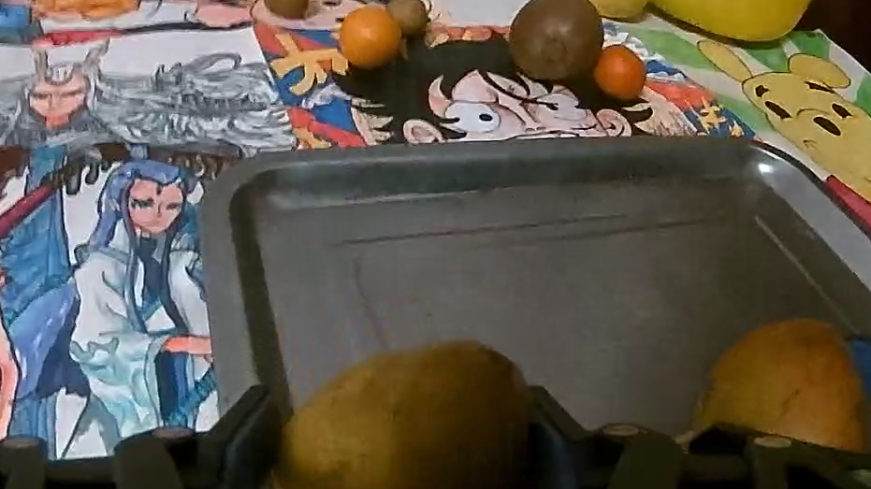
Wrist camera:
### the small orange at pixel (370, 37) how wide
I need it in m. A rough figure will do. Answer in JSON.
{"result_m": 0.03}

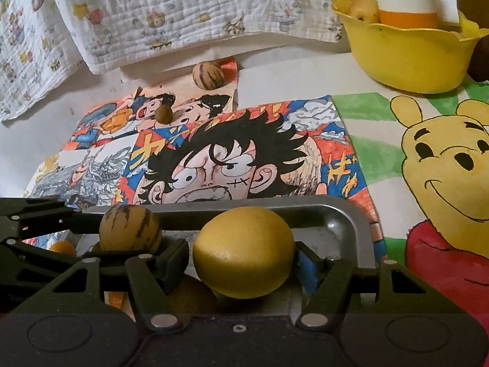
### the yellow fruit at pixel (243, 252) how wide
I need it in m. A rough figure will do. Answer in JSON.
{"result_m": 0.05}

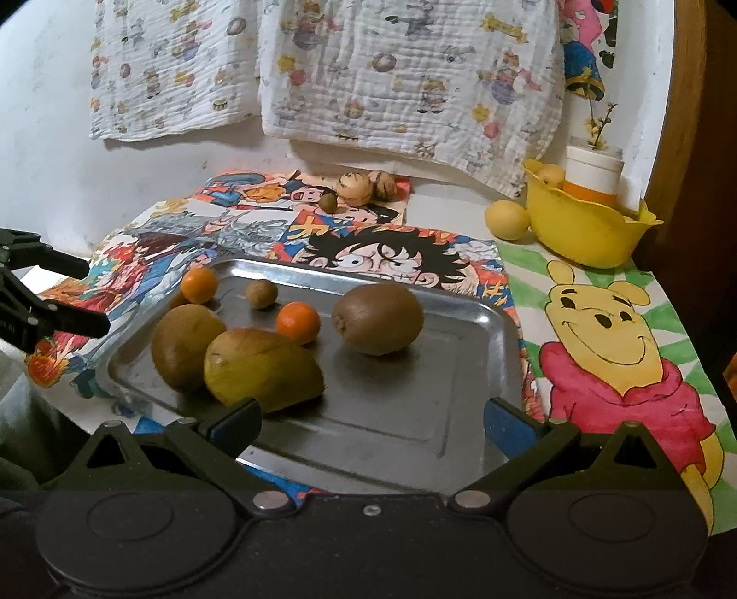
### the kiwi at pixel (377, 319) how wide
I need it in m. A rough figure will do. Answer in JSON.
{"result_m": 0.06}

